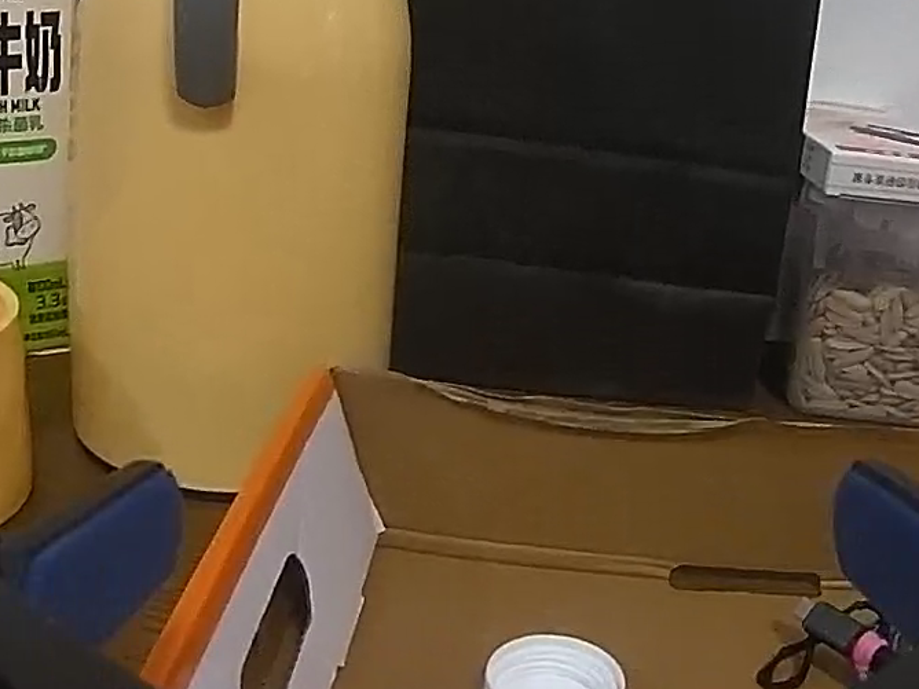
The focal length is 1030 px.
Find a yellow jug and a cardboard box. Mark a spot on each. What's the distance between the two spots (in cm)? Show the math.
Yellow jug: at (244, 7), depth ≈ 34.0 cm
Cardboard box: at (405, 530), depth ≈ 36.7 cm
Offset in the image plane ≈ 19.5 cm
Depth offset = 36.7 − 34.0 = 2.7 cm
Total distance = √(offset in the image plane² + depth offset²) = √(19.5² + 2.7²) = 19.7 cm
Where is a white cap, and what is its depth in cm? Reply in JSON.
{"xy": [542, 678], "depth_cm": 27.7}
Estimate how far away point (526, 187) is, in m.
0.509
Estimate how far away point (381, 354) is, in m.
0.430
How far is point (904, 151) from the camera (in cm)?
46.7
